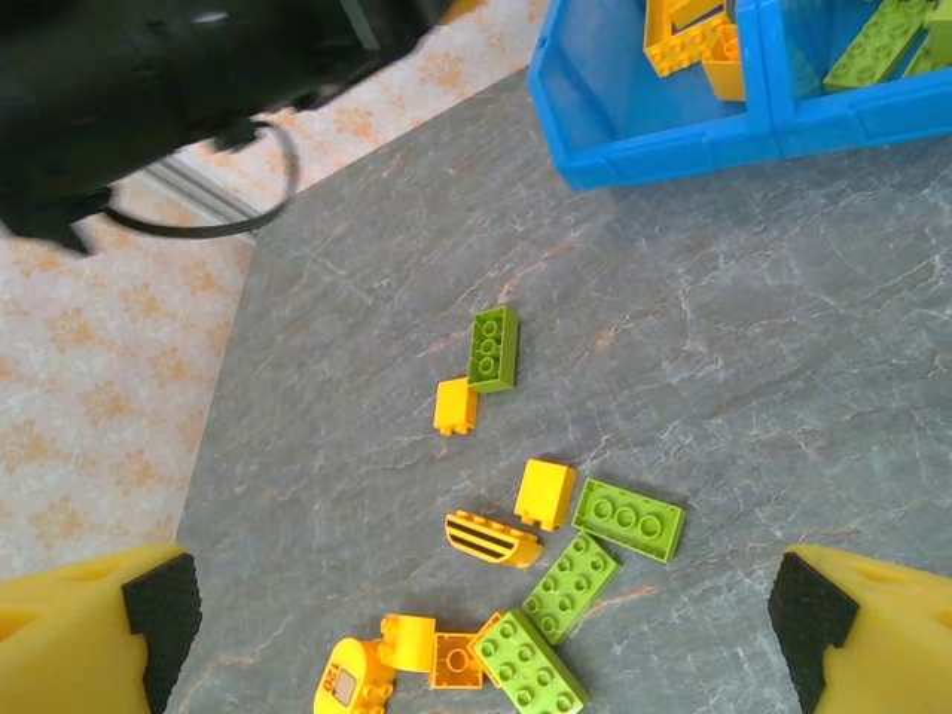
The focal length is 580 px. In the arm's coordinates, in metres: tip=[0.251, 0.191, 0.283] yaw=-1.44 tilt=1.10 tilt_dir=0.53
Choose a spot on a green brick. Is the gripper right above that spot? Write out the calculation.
Green brick: at (494, 348)
Going straight down, the gripper lands at: (822, 639)
Offset right in the image ≈ -0.171 m
Offset up in the image ≈ 0.208 m
Image right, in the arm's axes = (cos(yaw), sin(yaw)) = (cos(-1.44), sin(-1.44)) = (0.130, -0.991)
Image up, in the arm's axes = (-sin(yaw), cos(yaw)) = (0.991, 0.130)
Move = offset right × image right + offset up × image up = -0.171 × (0.130, -0.991) + 0.208 × (0.991, 0.130) = (0.184, 0.197) m
Target = tip + move = (0.251, 0.191) + (0.184, 0.197) = (0.435, 0.388) m
Distance to move = √(0.184² + 0.197²) = 0.270 m
Lined up (within 0.02 m)? 0.270 ≥ 0.02, so no
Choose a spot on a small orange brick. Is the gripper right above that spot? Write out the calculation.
Small orange brick: at (457, 405)
Going straight down, the gripper lands at: (822, 639)
Offset right in the image ≈ -0.214 m
Offset up in the image ≈ 0.174 m
Image right, in the arm's axes = (cos(yaw), sin(yaw)) = (cos(-1.44), sin(-1.44)) = (0.130, -0.991)
Image up, in the arm's axes = (-sin(yaw), cos(yaw)) = (0.991, 0.130)
Move = offset right × image right + offset up × image up = -0.214 × (0.130, -0.991) + 0.174 × (0.991, 0.130) = (0.145, 0.235) m
Target = tip + move = (0.251, 0.191) + (0.145, 0.235) = (0.396, 0.426) m
Distance to move = √(0.145² + 0.235²) = 0.276 m
Lined up (within 0.02 m)? 0.276 ≥ 0.02, so no
